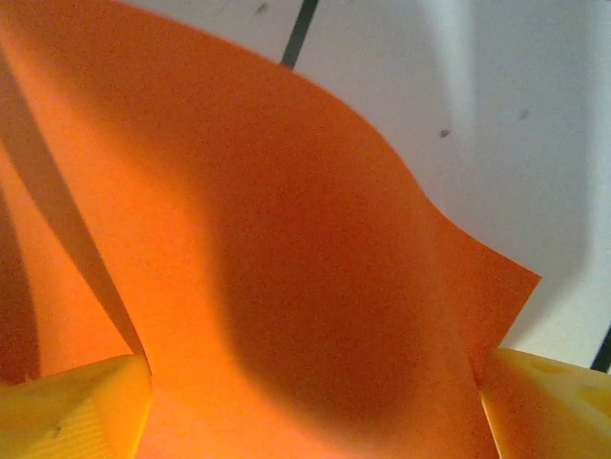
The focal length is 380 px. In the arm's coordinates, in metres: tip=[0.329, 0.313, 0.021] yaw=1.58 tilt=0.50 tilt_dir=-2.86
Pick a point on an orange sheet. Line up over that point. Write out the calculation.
Orange sheet: pixel (312, 316)
Spot straight below the gripper: (316, 365)
Offset right in the image ~ -0.001 m
Offset up in the image ~ 0.013 m
Image right, in the arm's axes = (cos(yaw), sin(yaw)) = (cos(1.58), sin(1.58)) = (-0.009, 1.000)
Image up, in the arm's axes = (-sin(yaw), cos(yaw)) = (-1.000, -0.009)
Move = offset right * image right + offset up * image up = -0.001 * (-0.009, 1.000) + 0.013 * (-1.000, -0.009) = (-0.013, -0.001) m
Goal = tip + move = (0.329, 0.313) + (-0.013, -0.001) = (0.316, 0.312) m
Length of the move = sqrt((-0.013)**2 + (-0.001)**2) = 0.013 m
Lined up already (within 0.02 m)? 0.013 < 0.02, so yes
